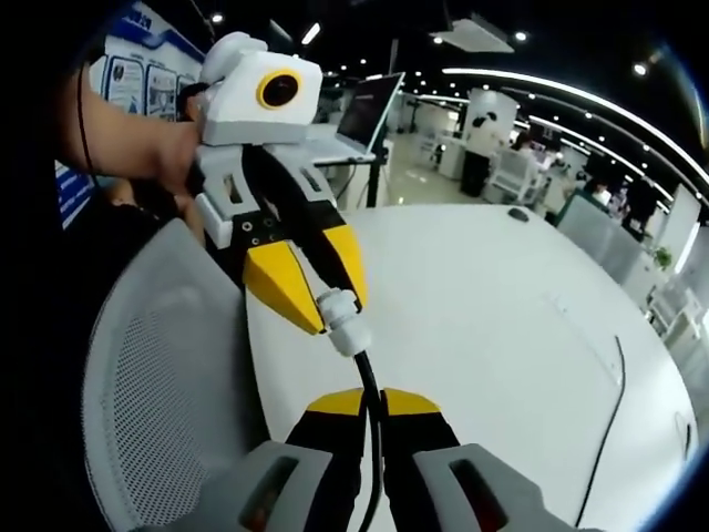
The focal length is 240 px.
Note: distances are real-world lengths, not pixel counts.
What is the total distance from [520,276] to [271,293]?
0.559 meters

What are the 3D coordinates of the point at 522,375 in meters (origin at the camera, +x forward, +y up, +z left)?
(0.276, -0.152, -0.240)

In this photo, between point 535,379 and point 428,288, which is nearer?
point 535,379

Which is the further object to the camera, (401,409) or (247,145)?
(247,145)

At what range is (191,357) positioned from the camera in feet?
0.660

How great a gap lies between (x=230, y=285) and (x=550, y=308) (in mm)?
634

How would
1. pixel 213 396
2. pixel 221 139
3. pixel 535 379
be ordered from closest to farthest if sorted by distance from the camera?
pixel 221 139
pixel 213 396
pixel 535 379

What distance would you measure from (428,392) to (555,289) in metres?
0.467

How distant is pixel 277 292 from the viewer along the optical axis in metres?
0.101

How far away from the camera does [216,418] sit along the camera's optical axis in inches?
7.24

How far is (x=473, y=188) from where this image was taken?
10.302 feet

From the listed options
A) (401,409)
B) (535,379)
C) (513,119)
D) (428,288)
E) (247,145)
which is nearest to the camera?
(401,409)

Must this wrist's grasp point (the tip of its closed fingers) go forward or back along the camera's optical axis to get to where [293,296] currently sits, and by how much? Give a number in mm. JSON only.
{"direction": "back", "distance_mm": 25}

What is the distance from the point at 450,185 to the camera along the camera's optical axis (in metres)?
3.507

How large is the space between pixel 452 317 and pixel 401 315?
87mm

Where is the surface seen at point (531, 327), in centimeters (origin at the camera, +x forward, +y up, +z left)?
(35.3, -9.7, -31.2)

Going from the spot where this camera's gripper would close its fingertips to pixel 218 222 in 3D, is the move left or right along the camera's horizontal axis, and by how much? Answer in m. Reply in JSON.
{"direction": "left", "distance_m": 0.077}

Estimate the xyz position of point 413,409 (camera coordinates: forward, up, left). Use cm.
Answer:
(8.0, -5.2, -1.9)

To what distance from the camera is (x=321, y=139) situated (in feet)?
2.384

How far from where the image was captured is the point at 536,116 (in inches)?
134.02

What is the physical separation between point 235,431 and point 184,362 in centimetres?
9.6

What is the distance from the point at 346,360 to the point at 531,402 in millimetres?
278

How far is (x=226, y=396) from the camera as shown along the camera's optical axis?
21.7 centimetres

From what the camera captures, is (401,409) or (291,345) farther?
(291,345)

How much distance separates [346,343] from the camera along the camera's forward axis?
10.5 centimetres

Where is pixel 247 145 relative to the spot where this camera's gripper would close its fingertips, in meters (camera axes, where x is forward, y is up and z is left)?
(0.000, 0.150, 0.084)

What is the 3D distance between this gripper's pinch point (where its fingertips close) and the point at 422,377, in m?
0.178
